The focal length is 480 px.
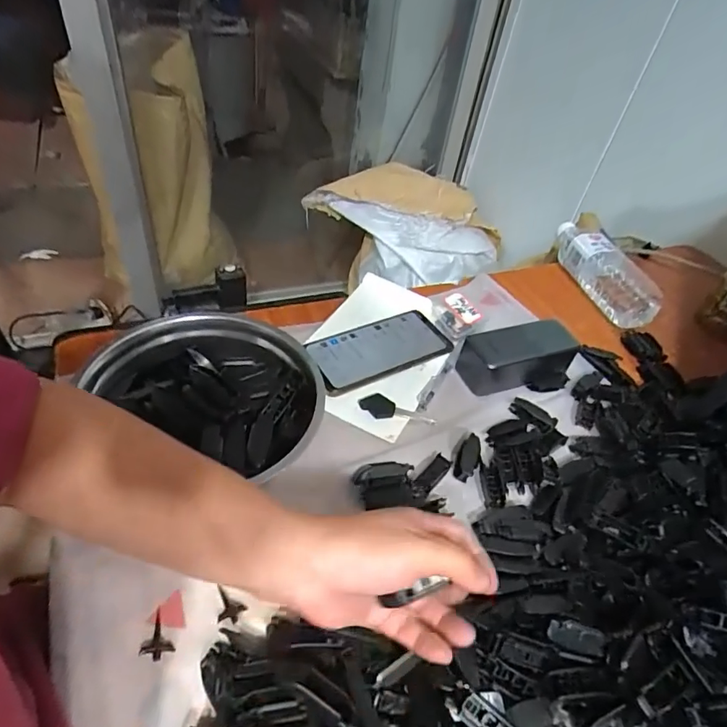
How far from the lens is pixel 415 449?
45.8cm

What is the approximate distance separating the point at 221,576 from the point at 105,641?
0.432ft

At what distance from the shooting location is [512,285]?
0.703m

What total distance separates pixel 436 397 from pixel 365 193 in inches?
31.94

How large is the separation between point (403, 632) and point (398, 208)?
104.5 centimetres

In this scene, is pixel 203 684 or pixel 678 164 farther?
pixel 678 164

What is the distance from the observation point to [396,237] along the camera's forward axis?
117.0 centimetres

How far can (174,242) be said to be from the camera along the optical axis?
1443 millimetres

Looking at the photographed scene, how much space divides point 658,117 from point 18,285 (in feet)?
5.881

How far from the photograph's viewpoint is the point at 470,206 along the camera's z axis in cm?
112.1

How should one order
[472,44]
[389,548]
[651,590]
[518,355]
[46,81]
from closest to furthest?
[389,548]
[651,590]
[518,355]
[472,44]
[46,81]

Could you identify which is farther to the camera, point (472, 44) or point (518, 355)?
point (472, 44)

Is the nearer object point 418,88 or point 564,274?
point 564,274

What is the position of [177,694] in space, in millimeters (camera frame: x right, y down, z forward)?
(-120, 213, 311)

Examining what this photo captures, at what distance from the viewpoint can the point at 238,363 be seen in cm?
47.4

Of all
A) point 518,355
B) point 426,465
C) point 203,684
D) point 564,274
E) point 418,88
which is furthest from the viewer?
point 418,88

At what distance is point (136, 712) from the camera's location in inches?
11.85

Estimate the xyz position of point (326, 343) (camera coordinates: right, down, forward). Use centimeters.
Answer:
(-4.1, -2.2, 53.7)

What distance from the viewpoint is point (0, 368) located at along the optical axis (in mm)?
281

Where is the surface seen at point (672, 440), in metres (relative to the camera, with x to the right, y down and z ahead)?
(0.297, 0.074, 0.465)

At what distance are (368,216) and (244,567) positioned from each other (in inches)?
40.45

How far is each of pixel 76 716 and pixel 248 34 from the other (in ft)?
7.231

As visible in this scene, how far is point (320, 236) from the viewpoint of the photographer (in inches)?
66.23
